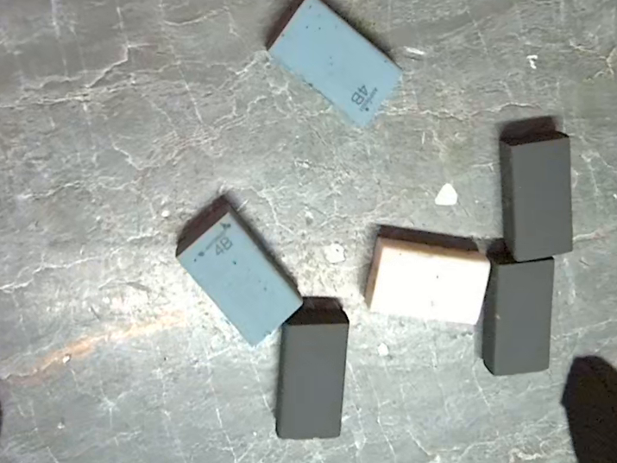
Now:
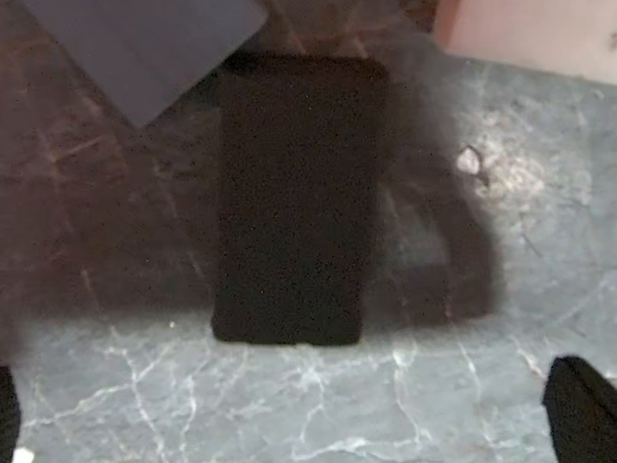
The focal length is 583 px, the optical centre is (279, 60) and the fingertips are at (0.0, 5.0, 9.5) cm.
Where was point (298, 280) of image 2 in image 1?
[313, 408]
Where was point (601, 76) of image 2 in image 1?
[430, 317]
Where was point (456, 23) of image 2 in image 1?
[373, 299]
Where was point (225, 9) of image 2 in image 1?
[287, 300]
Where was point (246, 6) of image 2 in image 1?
[294, 299]
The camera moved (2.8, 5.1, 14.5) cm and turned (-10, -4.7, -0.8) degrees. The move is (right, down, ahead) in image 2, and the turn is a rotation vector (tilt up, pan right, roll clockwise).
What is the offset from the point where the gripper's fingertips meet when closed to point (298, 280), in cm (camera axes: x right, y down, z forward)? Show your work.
Same point in image 1: (313, 408)
Lens distortion: small
Corrected for the turn = (313, 408) rotated by (10, 4.7, 0.8) degrees = (353, 285)
Disparity in x = 353 - 298 = 55 px
Pixels from centre = 353 - 279 = 74 px
Depth = (focal length × move right - pixels from centre × move ahead) / disparity = (583 × 2.8 - 74 × 14.5) / 55 = (1632.4 - 1073) / 55 = 559.4 / 55 = 10.2 cm
Right of the camera ≈ 0.3 cm
Down from the camera ≈ 3.6 cm
From the fingertips = (right, down, depth) - fingertips = (0.3, 3.6, 10.2) - (0.0, 5.0, 9.5) = (0.3, -1.4, 0.7) cm
Between the fingers? maybe
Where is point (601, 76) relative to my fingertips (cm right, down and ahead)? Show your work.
Same point in image 1: (430, 317)
Lens distortion: small, but non-square pixels can throw off triangulation
Estimated depth ≈ 8.6 cm
Right of the camera = (x - centre x) × depth / focal length = (601 - 279) × 8.6 / 583 = 4.7 cm
Down from the camera = (y - centre y) × depth / focal length = (76 - 60) × 8.6 / 583 = 0.2 cm
From the fingertips = (right, down, depth) - fingertips = (4.7, 0.2, 8.6) - (0.0, 5.0, 9.5) = (4.7, -4.8, -0.9) cm
Between the fingers? no
